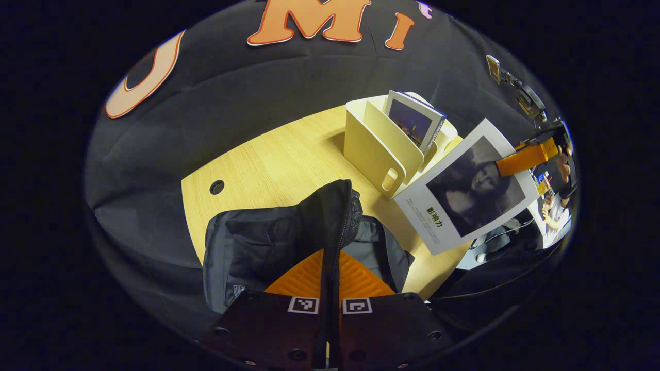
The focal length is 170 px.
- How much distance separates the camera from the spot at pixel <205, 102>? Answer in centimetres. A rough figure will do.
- The spot at pixel <205, 102> sits about 28 centimetres away.
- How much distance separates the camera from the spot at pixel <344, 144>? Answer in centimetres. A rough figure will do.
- The spot at pixel <344, 144> sits about 46 centimetres away.
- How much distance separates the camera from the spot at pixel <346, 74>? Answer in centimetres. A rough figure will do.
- The spot at pixel <346, 74> sits about 48 centimetres away.
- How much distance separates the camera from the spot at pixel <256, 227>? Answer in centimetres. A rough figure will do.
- The spot at pixel <256, 227> sits about 31 centimetres away.
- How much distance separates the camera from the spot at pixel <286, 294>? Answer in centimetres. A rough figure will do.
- The spot at pixel <286, 294> sits about 7 centimetres away.
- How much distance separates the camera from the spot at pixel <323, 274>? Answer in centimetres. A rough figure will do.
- The spot at pixel <323, 274> sits about 9 centimetres away.
